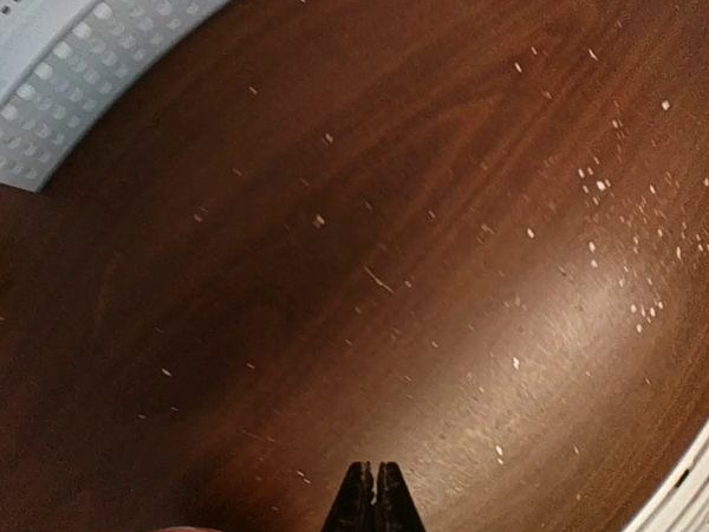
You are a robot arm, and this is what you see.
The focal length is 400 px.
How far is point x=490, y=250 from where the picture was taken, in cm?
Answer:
Looks like 20.6 cm.
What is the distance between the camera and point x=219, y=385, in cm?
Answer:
I'd say 20.2 cm.
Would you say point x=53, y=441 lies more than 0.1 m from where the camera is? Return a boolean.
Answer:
true
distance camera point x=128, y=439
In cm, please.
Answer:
Around 19.9 cm.
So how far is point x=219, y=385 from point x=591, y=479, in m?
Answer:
0.230 m or so.
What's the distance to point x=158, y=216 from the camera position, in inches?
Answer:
It's 8.3 in away.
